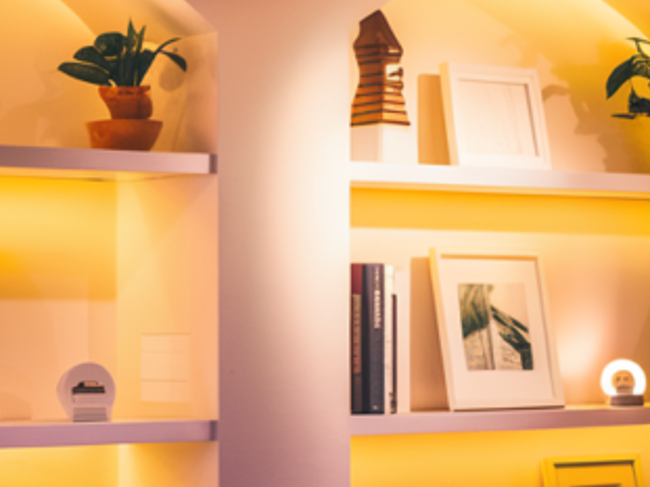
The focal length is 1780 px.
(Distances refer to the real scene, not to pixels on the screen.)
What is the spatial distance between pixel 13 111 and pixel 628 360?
1.89m

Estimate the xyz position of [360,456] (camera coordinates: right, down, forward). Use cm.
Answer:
(9, 54, 458)

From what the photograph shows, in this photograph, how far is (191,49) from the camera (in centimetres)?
400

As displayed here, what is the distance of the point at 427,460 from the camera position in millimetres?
4664

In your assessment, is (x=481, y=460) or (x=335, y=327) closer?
(x=335, y=327)

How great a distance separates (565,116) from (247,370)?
1448mm

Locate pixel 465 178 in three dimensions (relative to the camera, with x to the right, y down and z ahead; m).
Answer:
(0.34, -0.16, 4.30)

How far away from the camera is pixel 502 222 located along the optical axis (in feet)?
15.8

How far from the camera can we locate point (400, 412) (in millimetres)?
4183

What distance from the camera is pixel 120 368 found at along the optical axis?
4.20m

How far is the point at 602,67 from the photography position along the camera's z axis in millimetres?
4981

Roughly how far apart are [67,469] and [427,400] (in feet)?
3.19

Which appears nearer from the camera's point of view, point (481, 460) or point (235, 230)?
point (235, 230)

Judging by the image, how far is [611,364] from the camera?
475 cm

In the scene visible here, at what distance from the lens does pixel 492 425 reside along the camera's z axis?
168 inches

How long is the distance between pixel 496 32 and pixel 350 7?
86 cm

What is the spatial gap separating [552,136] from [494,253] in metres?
0.40

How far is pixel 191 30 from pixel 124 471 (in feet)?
3.41

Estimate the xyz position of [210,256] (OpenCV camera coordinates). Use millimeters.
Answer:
(-247, 26, 3884)

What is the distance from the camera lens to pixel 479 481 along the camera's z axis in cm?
475
